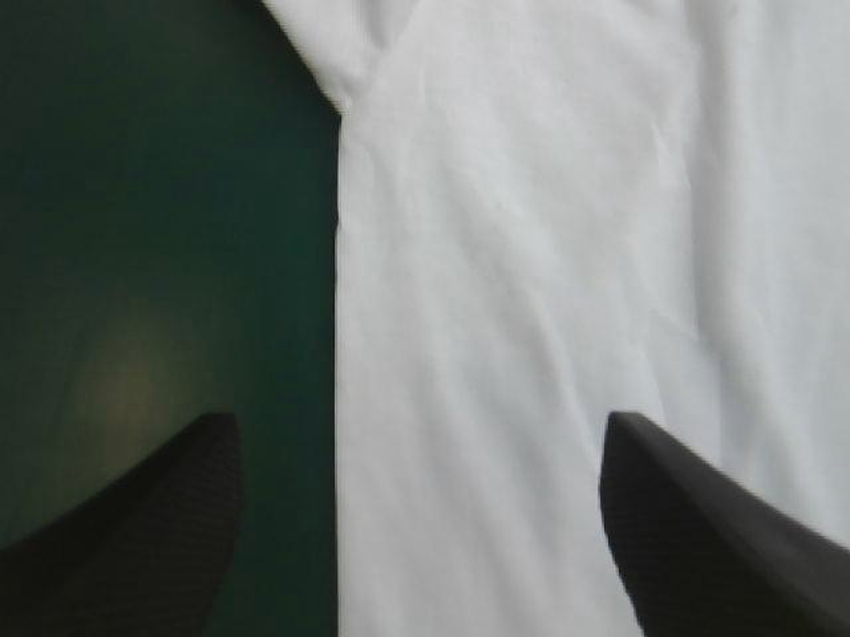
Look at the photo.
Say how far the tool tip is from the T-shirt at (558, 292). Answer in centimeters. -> Roughly 12.9 cm
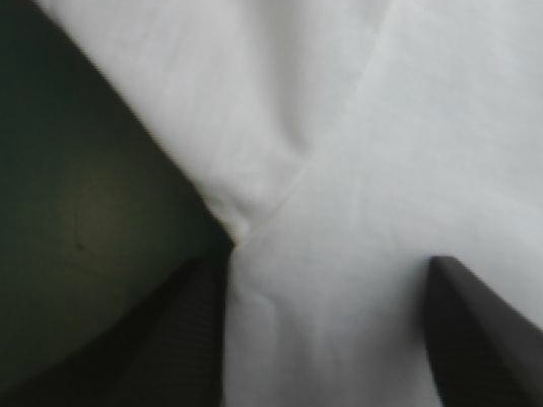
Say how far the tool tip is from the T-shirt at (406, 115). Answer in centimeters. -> Roughly 4.6 cm
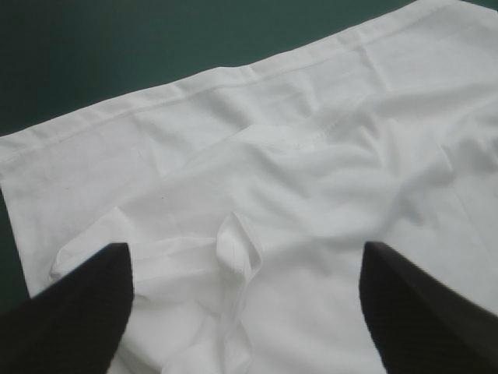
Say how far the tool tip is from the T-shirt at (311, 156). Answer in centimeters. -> Roughly 25.7 cm
